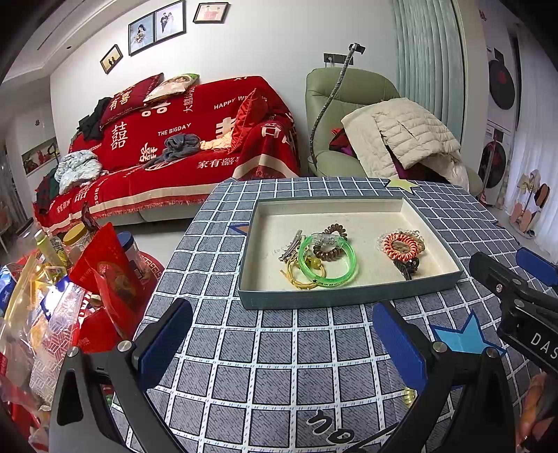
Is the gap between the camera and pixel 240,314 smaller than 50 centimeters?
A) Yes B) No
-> A
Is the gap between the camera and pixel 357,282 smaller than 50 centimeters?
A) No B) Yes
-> B
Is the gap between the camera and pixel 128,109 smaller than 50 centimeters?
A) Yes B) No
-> B
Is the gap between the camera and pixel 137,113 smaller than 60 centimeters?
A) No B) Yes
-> A
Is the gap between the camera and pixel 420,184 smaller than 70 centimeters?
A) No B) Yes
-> B
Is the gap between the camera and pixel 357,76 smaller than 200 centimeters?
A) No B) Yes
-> B
